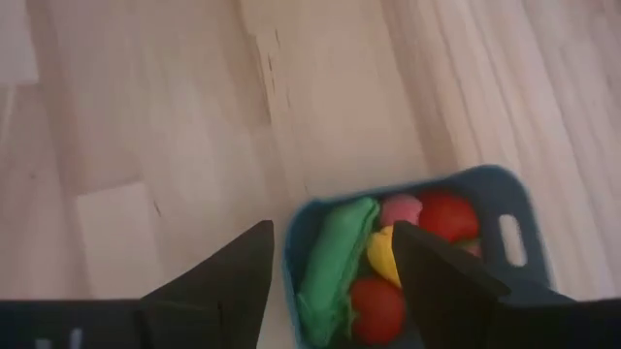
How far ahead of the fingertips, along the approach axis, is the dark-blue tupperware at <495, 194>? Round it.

9 cm

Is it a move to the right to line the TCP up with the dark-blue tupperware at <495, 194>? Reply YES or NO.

YES

